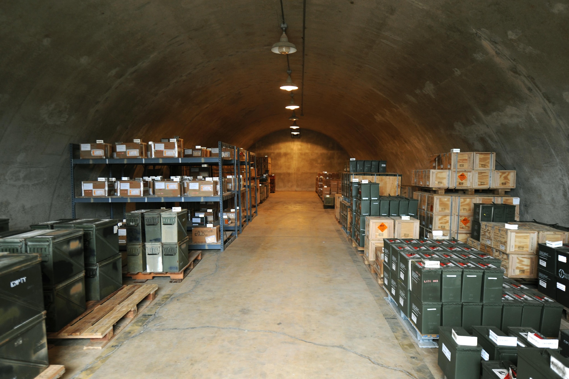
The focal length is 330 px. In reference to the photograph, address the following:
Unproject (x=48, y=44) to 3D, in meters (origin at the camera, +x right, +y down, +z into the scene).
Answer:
(-3.86, -2.37, 5.39)

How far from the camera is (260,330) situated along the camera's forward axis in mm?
4445

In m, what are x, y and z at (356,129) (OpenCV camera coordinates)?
(4.05, -3.39, 18.52)

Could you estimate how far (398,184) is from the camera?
9914 mm

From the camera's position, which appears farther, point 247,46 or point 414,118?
point 414,118

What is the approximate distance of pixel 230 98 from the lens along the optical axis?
45.5 ft

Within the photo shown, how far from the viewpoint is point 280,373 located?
3.51 m

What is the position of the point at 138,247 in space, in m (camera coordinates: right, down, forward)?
(-2.81, 1.12, 6.34)

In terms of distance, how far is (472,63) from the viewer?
21.0 feet

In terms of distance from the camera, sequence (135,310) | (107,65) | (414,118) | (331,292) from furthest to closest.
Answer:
(414,118), (107,65), (331,292), (135,310)

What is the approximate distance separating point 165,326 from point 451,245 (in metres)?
4.48

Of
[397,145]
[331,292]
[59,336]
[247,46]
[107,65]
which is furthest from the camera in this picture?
[397,145]

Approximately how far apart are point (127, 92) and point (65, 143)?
1926 millimetres

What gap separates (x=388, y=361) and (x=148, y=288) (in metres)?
3.91

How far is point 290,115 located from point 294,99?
5.20m

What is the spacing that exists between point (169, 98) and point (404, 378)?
9.75 meters

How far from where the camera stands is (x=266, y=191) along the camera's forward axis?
2153 cm

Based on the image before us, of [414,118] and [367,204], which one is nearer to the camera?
[367,204]

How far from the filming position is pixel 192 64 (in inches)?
356

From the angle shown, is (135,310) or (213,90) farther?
(213,90)

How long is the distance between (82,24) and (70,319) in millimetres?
4622

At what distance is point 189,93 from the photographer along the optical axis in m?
11.1

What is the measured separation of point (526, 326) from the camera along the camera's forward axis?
394 cm
